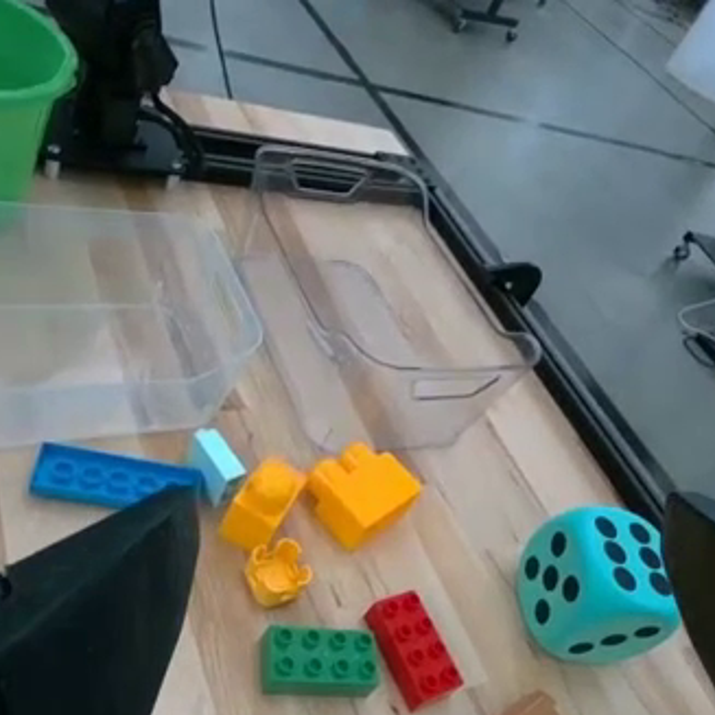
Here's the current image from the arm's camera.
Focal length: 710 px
Suppose I rotate this shot 90° clockwise to make it portrait. Will the cyan die @ (598, 604) sit lower or higher in the frame than the orange brick @ (364, 490)?

lower

To swap the blue brick @ (215, 460) and the cyan die @ (598, 604), which way should someone at the camera slide the cyan die @ (598, 604), right or left?

left

If the arm was aimed at the blue brick @ (215, 460) but stopped at the orange brick @ (364, 490), on which side of its target did it miss, left or right?

right

